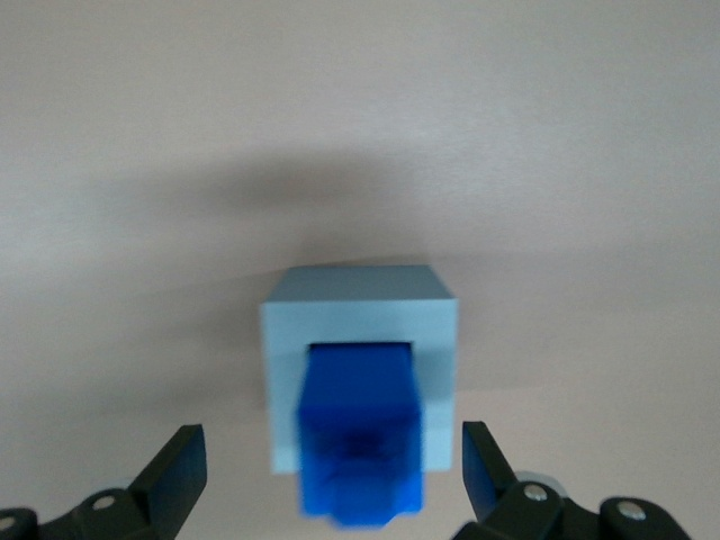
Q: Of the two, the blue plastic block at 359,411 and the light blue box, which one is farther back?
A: the light blue box
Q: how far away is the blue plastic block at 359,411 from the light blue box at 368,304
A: around 0.059 metres
